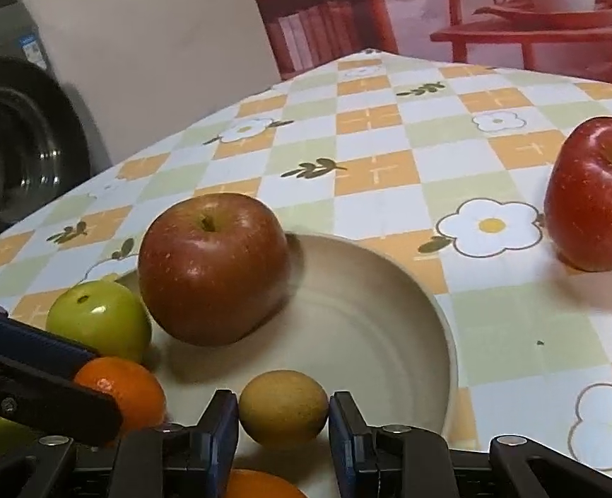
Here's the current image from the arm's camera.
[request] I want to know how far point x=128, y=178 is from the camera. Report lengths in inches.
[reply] Close to 18.3 inches.
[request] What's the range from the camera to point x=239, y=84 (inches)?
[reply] Maybe 46.9 inches.
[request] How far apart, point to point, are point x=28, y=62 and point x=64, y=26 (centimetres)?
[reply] I get 15.9 centimetres.
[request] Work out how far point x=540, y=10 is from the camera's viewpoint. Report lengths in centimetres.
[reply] Approximately 76.0 centimetres.
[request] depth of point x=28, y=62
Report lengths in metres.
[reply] That's 1.059 metres.
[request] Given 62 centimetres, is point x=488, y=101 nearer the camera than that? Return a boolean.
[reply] True
